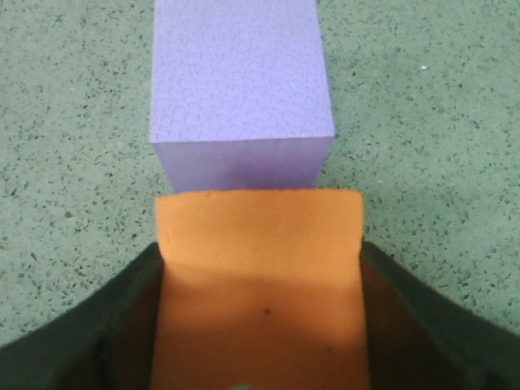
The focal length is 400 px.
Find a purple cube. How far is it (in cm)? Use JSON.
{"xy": [242, 115], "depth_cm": 13.2}
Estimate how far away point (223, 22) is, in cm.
14.7
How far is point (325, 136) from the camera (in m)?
0.13
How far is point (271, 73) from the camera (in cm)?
13.9
